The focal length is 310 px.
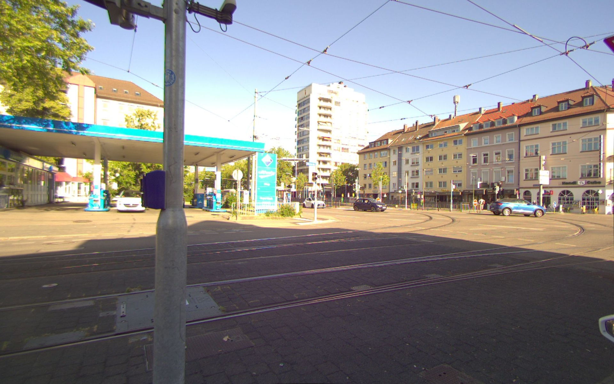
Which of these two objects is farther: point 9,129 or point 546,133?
point 546,133

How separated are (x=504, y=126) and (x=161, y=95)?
6694cm

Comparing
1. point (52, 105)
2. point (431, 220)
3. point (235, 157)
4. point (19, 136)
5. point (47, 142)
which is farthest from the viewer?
point (52, 105)

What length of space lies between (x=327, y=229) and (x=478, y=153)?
5888 centimetres

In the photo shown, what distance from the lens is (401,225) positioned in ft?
48.4

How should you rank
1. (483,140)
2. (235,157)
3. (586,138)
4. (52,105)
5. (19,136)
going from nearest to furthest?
1. (19,136)
2. (235,157)
3. (52,105)
4. (586,138)
5. (483,140)

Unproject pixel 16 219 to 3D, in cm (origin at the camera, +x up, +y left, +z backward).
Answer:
(-108, 1334, -1436)

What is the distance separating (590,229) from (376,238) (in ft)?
36.2

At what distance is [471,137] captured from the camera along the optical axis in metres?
62.6

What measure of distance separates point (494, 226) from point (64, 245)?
53.2ft

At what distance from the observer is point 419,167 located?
240 feet

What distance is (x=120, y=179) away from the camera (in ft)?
144

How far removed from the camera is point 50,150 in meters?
27.4

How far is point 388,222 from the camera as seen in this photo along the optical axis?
52.3 ft

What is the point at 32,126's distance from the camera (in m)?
17.4

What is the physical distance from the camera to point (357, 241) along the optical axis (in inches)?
365

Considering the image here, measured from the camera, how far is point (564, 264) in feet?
21.4

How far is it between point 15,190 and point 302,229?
21.0 meters

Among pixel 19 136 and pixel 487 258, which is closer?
pixel 487 258

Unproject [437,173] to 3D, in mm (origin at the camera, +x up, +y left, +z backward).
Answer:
(4435, -28004, -68909)

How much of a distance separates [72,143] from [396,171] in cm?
6810

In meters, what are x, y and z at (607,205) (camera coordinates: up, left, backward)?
(-1.58, -42.35, -44.77)
